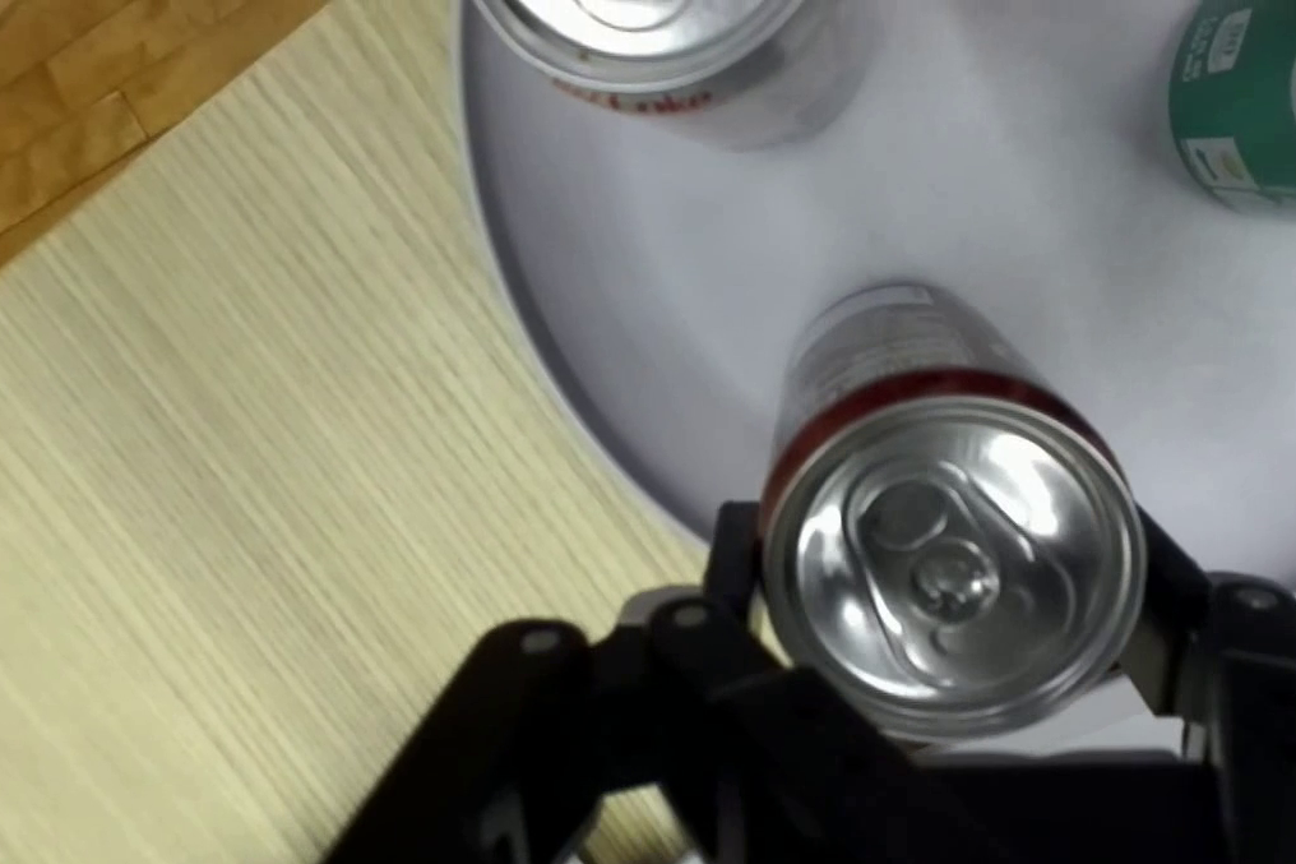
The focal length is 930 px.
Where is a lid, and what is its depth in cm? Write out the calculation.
Pixel: (956, 550)
Edges: (819, 453), (1099, 675)
Apparent span = √((1099 − 819)² + (675 − 453)²) = 357 px
Real span ≈ 5.4 cm
Depth = focal length × real span / apparent span = 930 × 5.4 / 357 = 14.1 cm
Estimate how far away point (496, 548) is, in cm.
25.7
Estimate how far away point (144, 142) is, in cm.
98.1
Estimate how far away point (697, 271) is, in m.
0.227
